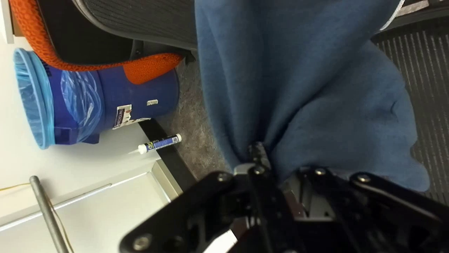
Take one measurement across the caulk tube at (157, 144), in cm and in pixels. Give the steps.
Real size: about 30.0 cm
Edge pixels: (138, 150), (181, 137)
Size in pixels = sqrt((181 - 138)^2 + (150 - 137)^2) = 45 px
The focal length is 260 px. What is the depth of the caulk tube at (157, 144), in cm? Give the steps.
Distance = focal length * real size / size in pixels = 260 * 30.0 / 45 = 173.3 cm
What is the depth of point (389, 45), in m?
0.538
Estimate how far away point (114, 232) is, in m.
1.489
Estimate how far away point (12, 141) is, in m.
1.362
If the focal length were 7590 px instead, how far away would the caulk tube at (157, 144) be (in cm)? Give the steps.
Distance = focal length * real size / size in pixels = 7590 * 30.0 / 45 = 5060.0 cm
